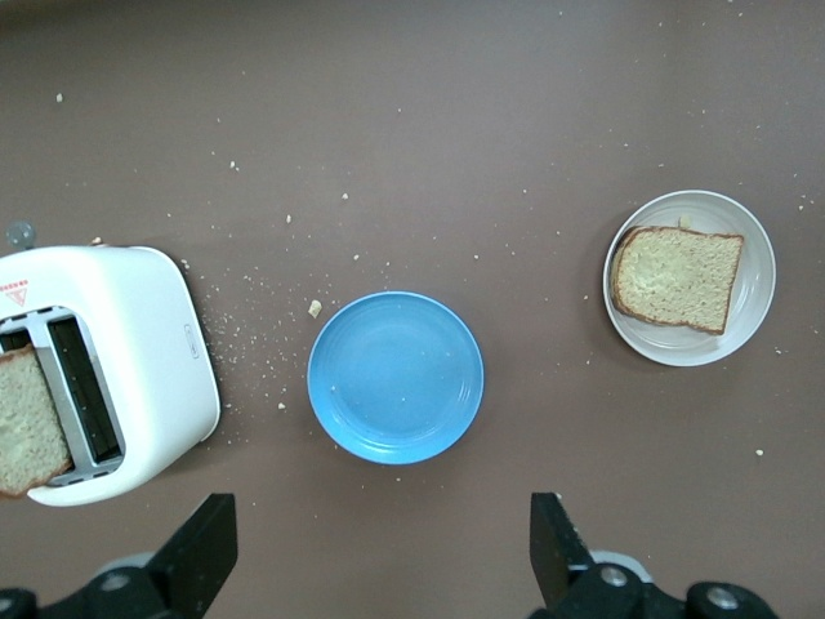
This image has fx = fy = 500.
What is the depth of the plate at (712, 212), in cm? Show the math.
Actual size: about 19.7 cm
Edges: (689, 191), (689, 365)
Size in pixels = 365 - 191 = 174 px
Distance = focal length * actual size / size in pixels = 500 * 19.7 / 174 = 56.6 cm
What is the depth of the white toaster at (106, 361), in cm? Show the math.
Actual size: about 21.0 cm
Edges: (85, 247), (131, 487)
Size in pixels = sqrt((131 - 85)^2 + (487 - 247)^2) = 244 px
Distance = focal length * actual size / size in pixels = 500 * 21.0 / 244 = 43.0 cm
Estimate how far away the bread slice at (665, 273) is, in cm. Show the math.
Actual size: about 13.7 cm
Edges: (613, 264), (732, 285)
Size in pixels = sqrt((732 - 613)^2 + (285 - 264)^2) = 121 px
Distance = focal length * actual size / size in pixels = 500 * 13.7 / 121 = 56.6 cm
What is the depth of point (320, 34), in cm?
54.6
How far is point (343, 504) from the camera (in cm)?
59.8
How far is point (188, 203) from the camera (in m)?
0.560
